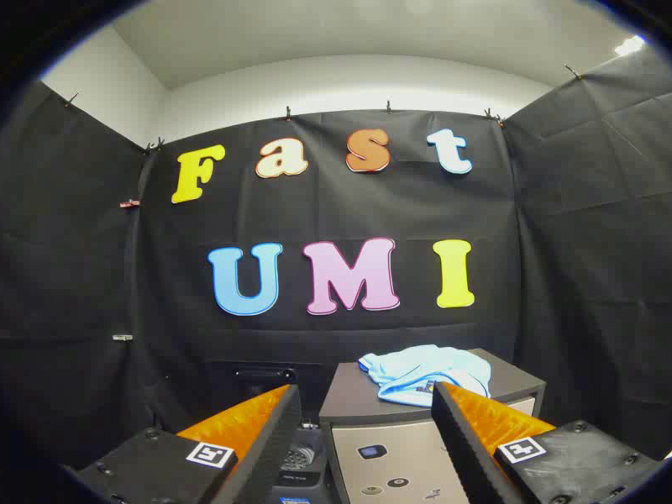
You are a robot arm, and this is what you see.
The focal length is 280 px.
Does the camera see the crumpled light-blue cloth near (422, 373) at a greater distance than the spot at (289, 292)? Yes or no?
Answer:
no
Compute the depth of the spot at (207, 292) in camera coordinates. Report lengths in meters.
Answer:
roughly 1.05 meters
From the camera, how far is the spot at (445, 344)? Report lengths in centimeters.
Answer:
roughly 94 centimeters
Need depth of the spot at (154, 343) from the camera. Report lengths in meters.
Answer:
roughly 1.01 meters
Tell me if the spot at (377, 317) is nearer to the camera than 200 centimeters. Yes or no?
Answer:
yes
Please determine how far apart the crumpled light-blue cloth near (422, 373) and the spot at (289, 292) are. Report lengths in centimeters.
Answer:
roughly 69 centimeters
